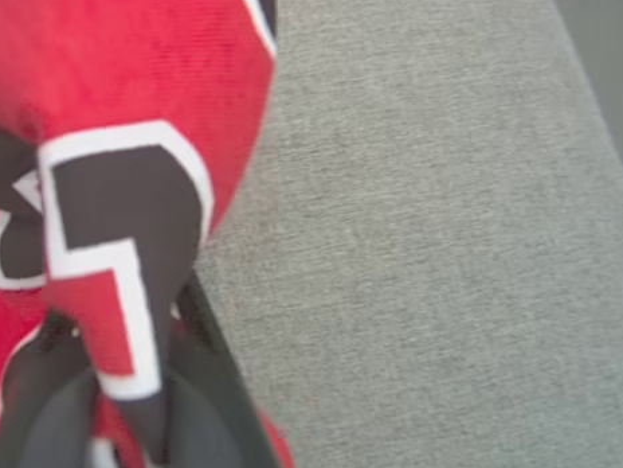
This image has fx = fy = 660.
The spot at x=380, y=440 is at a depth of 22 centimeters.
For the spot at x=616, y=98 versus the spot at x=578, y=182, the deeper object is the spot at x=616, y=98.
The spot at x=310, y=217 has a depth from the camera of 23 centimeters.
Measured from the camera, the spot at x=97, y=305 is 7 centimeters away.
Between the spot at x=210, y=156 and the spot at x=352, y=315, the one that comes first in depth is the spot at x=210, y=156.
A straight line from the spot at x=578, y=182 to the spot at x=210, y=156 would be 21 centimeters long.
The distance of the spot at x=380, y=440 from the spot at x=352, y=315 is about 4 centimeters.
